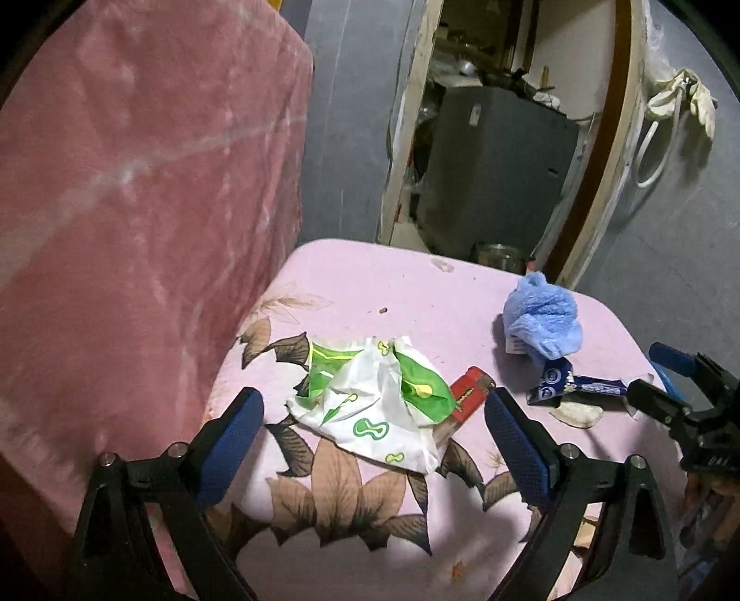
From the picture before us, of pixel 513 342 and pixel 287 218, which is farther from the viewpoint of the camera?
pixel 287 218

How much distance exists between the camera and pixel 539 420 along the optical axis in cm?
16.1

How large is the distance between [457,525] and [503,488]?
0.036m

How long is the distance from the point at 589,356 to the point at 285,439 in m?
0.284

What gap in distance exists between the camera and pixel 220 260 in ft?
0.644

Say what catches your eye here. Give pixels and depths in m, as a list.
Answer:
- red lighter (470, 393): 0.161 m

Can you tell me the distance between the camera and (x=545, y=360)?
0.175m

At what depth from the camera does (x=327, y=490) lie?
0.110 meters

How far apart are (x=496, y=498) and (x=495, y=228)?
1207 millimetres

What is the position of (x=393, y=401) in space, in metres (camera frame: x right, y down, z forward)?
(0.011, 0.044, 0.135)

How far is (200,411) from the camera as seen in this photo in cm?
13.3

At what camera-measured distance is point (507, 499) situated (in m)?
0.115

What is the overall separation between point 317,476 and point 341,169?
2.100 feet

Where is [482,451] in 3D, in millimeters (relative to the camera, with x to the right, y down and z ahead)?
(64, 80, 139)

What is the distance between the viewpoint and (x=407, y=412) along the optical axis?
13.0cm

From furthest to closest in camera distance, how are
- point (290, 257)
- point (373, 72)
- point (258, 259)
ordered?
point (373, 72), point (258, 259), point (290, 257)

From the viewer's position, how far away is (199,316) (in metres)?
0.171

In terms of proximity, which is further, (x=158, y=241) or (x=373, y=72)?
(x=373, y=72)
